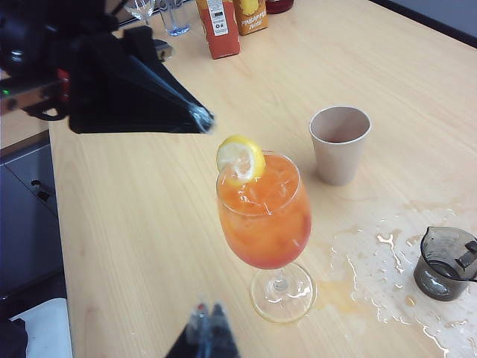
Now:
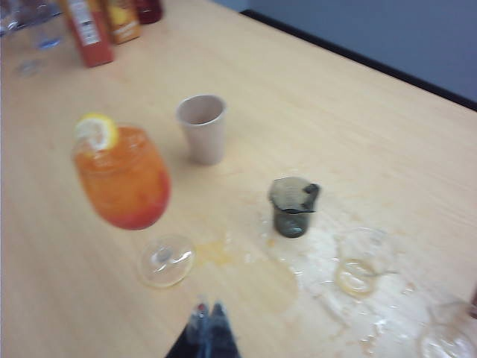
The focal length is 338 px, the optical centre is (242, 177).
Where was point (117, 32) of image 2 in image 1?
[246, 23]
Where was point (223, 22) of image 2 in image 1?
[361, 13]
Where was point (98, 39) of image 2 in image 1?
[227, 31]
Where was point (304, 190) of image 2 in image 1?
[464, 246]
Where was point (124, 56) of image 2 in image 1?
[250, 48]
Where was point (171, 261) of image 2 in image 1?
[288, 294]
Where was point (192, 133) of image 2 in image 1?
[324, 149]
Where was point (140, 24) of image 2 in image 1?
[269, 13]
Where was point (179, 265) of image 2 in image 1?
[296, 301]
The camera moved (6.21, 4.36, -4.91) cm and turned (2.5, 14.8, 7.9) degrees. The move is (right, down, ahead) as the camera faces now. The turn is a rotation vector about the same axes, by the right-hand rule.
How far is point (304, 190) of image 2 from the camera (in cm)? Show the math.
Match in image 1: (464, 246)
Lens distortion: small
Without the rotation = (464, 246) rotated by (-2.5, -14.8, -7.9) degrees = (363, 230)
Parallax in x = 363 - 304 = 59 px
Pixels from centre = 363 - 242 = 121 px
Depth = (focal length * move right - pixels from centre * move ahead) / parallax = (338 * 6.21 - 121 * (-4.91)) / 59 = (2098.98 - (-594.11)) / 59 = 2693.09 / 59 = 45.6 cm
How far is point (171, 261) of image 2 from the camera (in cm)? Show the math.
Match in image 1: (288, 294)
Lens distortion: small
Without the rotation = (288, 294) rotated by (-2.5, -14.8, -7.9) degrees = (217, 308)
Parallax in y = 308 - 261 = 47 px
Pixels from centre = 308 - 177 = 131 px
Depth = (focal length * move down - pixels from centre * move ahead) / parallax = (338 * 4.36 - 131 * (-4.91)) / 47 = (1473.68 - (-643.21)) / 47 = 2116.89 / 47 = 45.0 cm
